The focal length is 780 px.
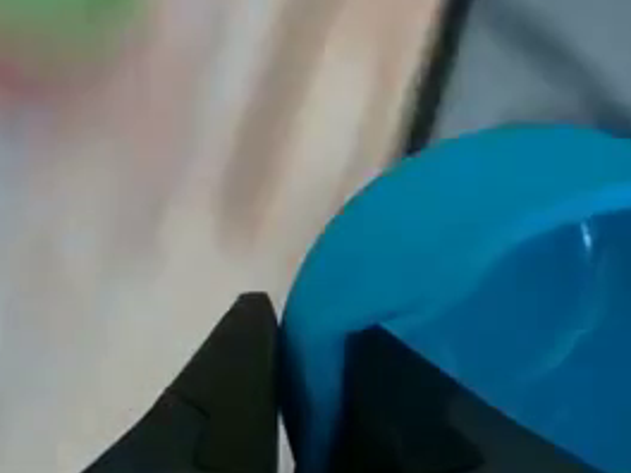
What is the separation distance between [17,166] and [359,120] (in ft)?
0.536

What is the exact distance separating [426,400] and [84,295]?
9.12 inches

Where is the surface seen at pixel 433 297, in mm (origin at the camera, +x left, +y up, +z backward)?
(-13, -7, -88)

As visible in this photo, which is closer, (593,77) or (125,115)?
(125,115)

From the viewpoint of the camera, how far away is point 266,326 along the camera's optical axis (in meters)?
0.095

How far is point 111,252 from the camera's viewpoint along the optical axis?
0.957ft

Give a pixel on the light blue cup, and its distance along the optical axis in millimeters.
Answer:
[593, 330], 123 millimeters

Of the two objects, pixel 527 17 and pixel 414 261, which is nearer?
pixel 414 261

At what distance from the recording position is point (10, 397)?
268 millimetres

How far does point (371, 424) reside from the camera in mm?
73

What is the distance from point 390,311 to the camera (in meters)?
0.088

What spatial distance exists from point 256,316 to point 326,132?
0.264 m

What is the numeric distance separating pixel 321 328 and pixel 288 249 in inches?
9.79

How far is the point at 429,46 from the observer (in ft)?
1.298

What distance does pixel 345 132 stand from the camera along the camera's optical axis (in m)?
0.362

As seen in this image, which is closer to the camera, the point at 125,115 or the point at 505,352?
the point at 505,352

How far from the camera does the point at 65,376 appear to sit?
280 millimetres

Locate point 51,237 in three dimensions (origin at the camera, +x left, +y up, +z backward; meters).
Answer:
(0.098, -0.001, -0.278)
